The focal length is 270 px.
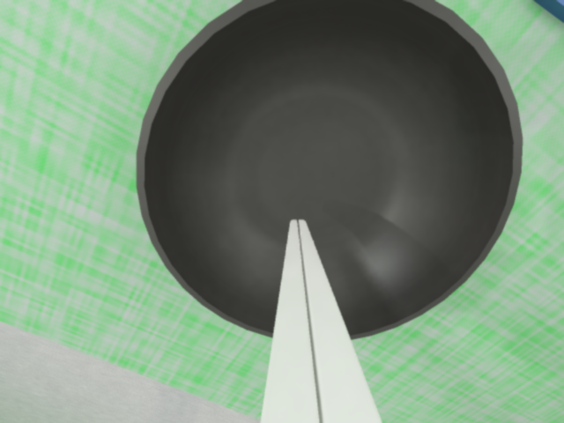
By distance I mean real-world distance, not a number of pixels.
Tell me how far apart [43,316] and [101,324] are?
0.038 metres

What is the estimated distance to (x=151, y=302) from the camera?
0.584ft

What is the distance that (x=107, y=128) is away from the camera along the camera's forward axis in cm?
13.3

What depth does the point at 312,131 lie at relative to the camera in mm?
129

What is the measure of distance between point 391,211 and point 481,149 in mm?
48

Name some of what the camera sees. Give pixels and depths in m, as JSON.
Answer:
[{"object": "bowl", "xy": [330, 153], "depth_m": 0.133}]

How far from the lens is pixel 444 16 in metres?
0.078

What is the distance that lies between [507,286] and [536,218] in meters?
0.047

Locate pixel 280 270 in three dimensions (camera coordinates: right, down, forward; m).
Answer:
(-0.001, 0.032, 0.149)

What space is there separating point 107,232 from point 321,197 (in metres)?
0.123

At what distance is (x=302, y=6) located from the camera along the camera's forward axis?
0.271ft

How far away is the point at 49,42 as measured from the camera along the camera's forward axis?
0.119 m

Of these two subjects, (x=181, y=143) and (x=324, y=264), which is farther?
(x=324, y=264)

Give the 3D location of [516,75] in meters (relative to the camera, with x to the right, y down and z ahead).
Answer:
(0.105, -0.061, 0.121)

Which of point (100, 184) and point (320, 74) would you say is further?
point (100, 184)

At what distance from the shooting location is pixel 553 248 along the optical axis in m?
0.157

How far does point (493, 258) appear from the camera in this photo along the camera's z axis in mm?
161
